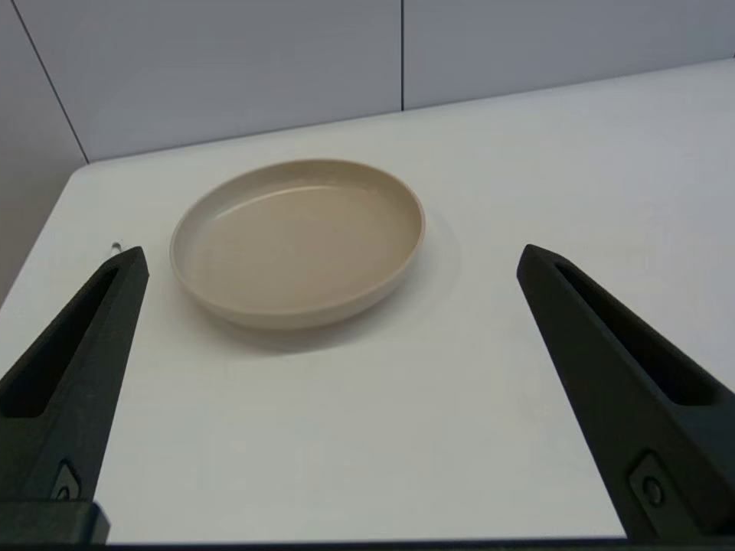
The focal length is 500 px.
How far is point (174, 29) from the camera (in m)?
0.53
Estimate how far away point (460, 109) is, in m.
0.60
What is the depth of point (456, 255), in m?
0.41
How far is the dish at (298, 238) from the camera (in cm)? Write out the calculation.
True size ≈ 20.6 cm
Edges: (171, 261), (424, 229)
Size in the image = √((424 − 171)² + (261 − 229)²) = 255 px
Distance = focal length × true size ÷ size in the image = 500 × 20.6 ÷ 255 = 40.4 cm
